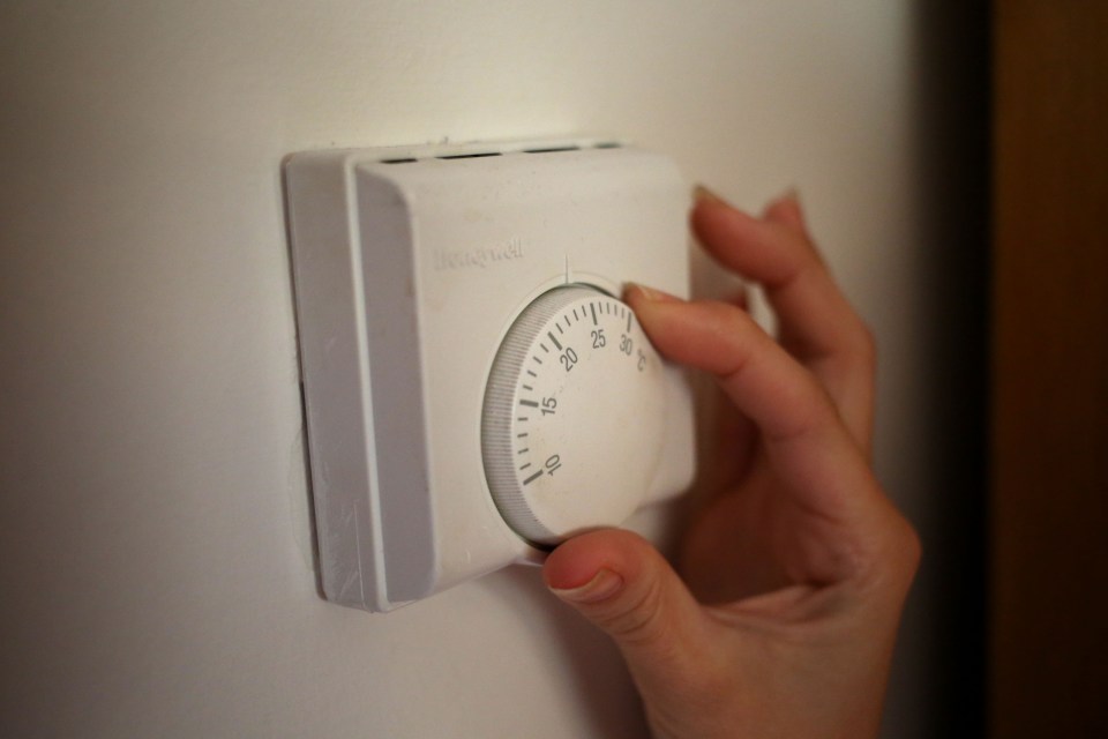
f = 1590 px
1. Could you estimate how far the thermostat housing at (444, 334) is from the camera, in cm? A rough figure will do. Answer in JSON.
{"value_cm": 28}
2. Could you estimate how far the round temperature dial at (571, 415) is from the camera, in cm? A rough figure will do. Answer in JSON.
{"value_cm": 29}
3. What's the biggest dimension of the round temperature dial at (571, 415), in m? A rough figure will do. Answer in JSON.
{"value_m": 0.05}
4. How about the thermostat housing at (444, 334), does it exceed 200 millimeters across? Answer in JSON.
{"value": false}
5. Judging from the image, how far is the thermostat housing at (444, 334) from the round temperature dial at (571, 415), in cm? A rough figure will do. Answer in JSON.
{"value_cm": 3}
